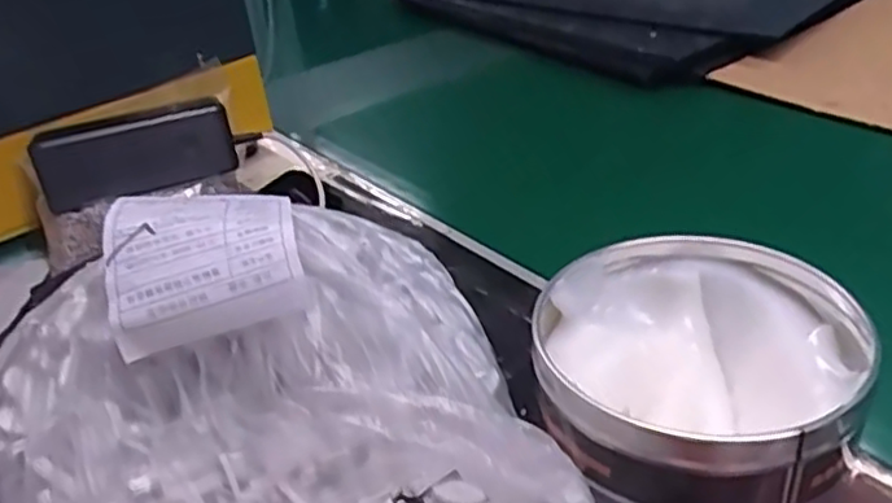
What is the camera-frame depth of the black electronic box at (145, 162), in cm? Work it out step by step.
Edges: (36, 176), (230, 127)
Actual size parallel to the image plane ~ 14.2 cm
Size in pixels = sqrt((230 - 36)**2 + (176 - 127)**2) = 200 px
Focal length ~ 800 px
Distance from the camera = focal length * actual size / size in pixels = 800 * 14.2 / 200 = 56.8 cm
